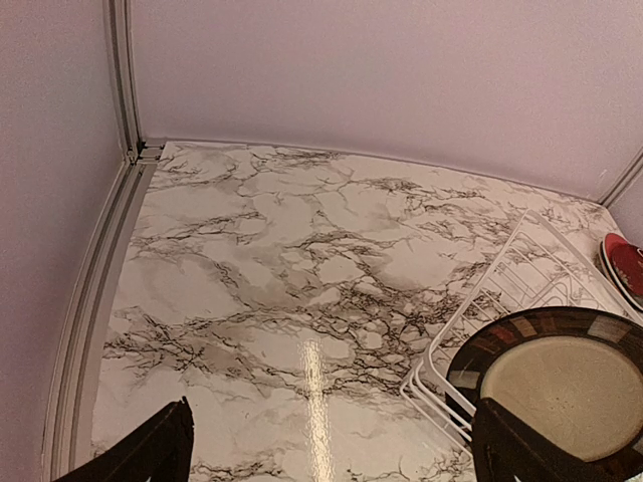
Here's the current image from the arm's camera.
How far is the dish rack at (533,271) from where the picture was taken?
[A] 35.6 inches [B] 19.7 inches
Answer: B
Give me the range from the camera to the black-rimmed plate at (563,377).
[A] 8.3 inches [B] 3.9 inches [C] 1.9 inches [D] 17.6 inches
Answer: A
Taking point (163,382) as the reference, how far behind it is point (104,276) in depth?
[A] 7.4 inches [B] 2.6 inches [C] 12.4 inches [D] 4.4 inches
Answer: B
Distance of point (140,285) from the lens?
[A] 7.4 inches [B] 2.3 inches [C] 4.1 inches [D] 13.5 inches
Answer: D
